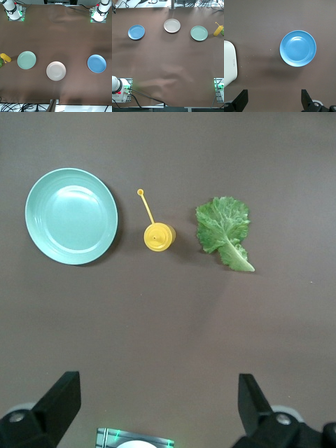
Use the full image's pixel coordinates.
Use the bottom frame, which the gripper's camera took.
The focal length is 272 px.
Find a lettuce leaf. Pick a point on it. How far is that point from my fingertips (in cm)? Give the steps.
Where the fingertips would meet: at (161, 379), depth ≈ 16.4 cm
Lettuce leaf: at (224, 230), depth ≈ 56.5 cm
Forward = object depth - fingertip depth = 56.5 - 16.4 = 40.1 cm
Right of the fingertips ≈ 10.4 cm
Down from the fingertips ≈ -16.5 cm
Straight-line distance = sqrt(forward^2 + right^2 + down^2) = sqrt(40.1^2 + 10.4^2 + (-16.5)^2) = 44.6 cm
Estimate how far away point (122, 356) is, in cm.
64.4
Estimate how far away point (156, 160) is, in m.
0.56
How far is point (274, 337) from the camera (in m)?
0.62
